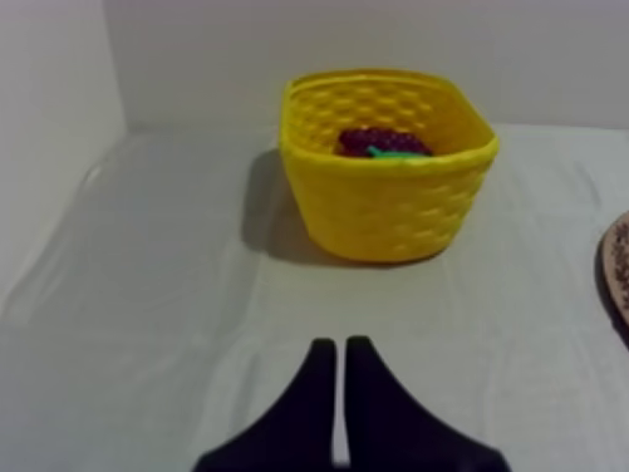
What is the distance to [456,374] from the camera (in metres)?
0.32

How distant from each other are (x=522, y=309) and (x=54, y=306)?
0.41m

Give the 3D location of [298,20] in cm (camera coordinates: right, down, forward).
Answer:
(-2.3, -29.2, 61.5)

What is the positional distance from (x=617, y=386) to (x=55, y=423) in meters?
0.41

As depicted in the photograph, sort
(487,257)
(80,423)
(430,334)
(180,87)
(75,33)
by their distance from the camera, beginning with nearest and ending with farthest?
(80,423) < (430,334) < (487,257) < (75,33) < (180,87)

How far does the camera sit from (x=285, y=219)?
1.612ft

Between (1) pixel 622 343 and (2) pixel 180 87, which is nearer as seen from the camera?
(1) pixel 622 343

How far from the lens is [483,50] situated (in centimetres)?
61.3

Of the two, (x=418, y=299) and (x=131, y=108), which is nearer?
(x=418, y=299)

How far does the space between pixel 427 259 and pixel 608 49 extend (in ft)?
1.54

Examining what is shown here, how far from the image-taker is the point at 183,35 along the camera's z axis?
0.63 meters

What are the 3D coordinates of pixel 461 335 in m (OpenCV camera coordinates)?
(0.111, 0.076, 0.351)

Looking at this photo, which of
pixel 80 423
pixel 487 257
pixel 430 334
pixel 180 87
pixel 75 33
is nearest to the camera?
pixel 80 423

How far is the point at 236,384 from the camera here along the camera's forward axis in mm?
329

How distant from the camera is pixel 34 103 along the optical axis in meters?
0.46

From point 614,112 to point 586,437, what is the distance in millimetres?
572

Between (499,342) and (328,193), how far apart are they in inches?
6.86

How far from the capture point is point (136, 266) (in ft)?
1.46

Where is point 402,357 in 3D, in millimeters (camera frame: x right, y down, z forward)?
(63, 88, 341)

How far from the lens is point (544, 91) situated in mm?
633

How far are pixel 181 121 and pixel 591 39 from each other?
62.6 cm

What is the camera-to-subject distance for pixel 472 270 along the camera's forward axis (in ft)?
1.35

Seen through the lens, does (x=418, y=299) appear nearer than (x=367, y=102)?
Yes
